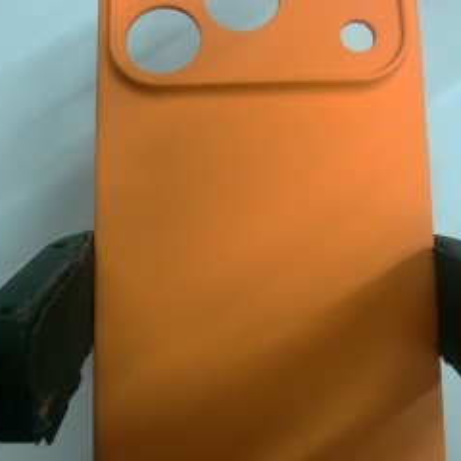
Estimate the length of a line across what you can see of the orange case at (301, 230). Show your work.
True size ≈ 6.7 cm
Edge pixels: (97, 230), (431, 230)
Size in pixels = 431 - 97 = 334 px
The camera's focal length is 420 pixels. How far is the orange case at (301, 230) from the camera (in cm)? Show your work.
Depth = focal length · true size / size in pixels = 420 · 6.7 / 334 = 8.4 cm
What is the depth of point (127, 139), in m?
0.084
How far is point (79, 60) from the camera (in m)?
0.157
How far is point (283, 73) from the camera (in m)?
0.085
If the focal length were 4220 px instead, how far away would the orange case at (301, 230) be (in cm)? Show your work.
Depth = focal length · true size / size in pixels = 4220 · 6.7 / 334 = 84.7 cm
